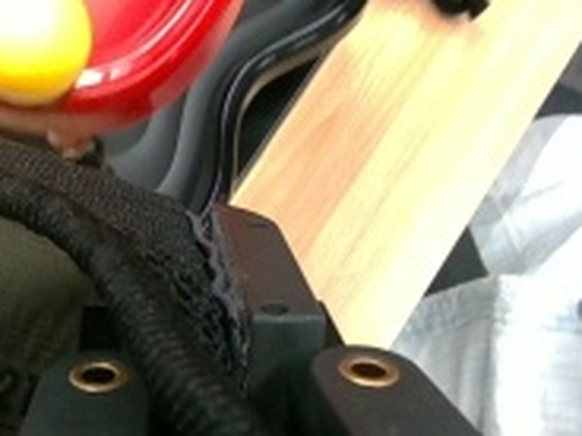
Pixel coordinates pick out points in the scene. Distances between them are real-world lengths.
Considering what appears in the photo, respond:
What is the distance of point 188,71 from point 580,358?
0.373 metres

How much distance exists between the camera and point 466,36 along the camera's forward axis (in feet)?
1.862

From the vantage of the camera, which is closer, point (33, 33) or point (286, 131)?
point (33, 33)

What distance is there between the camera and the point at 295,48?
43.3cm

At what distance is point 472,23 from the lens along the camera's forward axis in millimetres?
571

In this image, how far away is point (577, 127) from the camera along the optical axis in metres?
0.603

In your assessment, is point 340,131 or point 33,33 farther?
point 340,131

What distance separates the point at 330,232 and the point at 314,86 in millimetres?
114

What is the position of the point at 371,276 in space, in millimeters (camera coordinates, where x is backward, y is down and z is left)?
(-508, 42, -54)

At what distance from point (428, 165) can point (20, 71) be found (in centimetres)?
41.0

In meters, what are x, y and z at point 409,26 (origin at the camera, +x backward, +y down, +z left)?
(-0.566, -0.144, -0.085)

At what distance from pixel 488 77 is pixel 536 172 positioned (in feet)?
0.285

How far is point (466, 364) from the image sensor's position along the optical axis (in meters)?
0.527

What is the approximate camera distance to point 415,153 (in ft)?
1.764

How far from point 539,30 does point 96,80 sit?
1.520 ft

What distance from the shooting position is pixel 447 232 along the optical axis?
0.523 meters

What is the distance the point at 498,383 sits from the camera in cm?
49.4

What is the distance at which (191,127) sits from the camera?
0.416 m

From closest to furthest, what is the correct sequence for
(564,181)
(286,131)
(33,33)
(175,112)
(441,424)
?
(441,424) < (33,33) < (175,112) < (286,131) < (564,181)

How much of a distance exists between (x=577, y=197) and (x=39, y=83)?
49.3 cm

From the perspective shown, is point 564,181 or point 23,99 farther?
point 564,181

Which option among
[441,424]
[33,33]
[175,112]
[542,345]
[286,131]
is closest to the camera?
[441,424]

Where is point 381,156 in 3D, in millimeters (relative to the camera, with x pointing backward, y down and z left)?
(-534, -44, -62)
